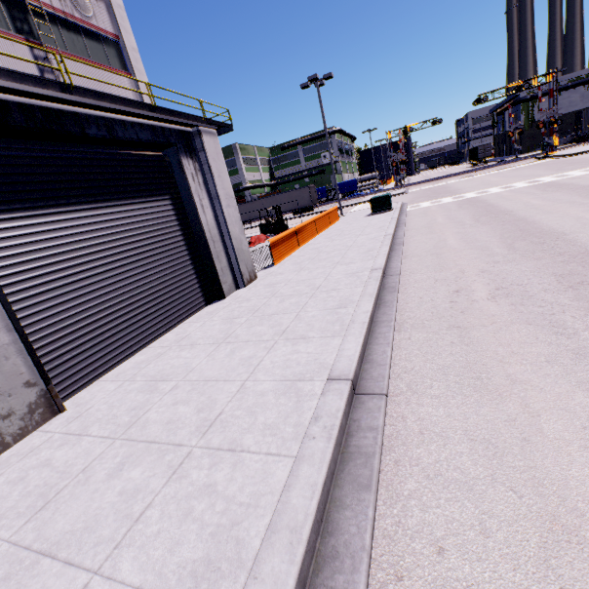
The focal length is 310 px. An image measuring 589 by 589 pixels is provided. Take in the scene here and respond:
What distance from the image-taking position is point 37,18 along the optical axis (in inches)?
515

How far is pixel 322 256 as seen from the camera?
11.9 metres

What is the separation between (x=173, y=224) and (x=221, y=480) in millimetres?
6815

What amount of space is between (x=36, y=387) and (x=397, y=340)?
569 cm

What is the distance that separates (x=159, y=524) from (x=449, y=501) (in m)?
2.44

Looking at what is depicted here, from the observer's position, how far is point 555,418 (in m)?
3.07

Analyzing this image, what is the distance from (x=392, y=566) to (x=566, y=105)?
76.6 meters

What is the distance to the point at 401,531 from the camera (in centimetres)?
243

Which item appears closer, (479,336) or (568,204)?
(479,336)

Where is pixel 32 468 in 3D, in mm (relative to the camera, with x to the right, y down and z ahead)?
(-3222, 2137, 3821)

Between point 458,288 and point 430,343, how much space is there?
7.98 feet

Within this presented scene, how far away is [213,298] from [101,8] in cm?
1786

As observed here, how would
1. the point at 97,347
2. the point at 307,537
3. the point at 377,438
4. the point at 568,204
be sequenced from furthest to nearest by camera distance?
the point at 568,204
the point at 97,347
the point at 377,438
the point at 307,537

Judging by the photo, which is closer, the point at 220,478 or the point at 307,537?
the point at 307,537

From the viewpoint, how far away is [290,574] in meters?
2.07

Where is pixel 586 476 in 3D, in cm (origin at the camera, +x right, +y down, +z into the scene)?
(232, 144, 250)

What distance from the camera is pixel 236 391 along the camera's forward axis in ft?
14.4

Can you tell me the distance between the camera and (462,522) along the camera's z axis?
240 centimetres

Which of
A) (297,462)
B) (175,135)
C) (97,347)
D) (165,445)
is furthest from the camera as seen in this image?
(175,135)

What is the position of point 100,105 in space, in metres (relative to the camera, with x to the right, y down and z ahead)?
(-3.74, -3.64, 5.98)

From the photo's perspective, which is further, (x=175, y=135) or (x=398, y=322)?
(x=175, y=135)

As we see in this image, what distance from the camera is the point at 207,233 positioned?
898 centimetres

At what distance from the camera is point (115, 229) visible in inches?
260
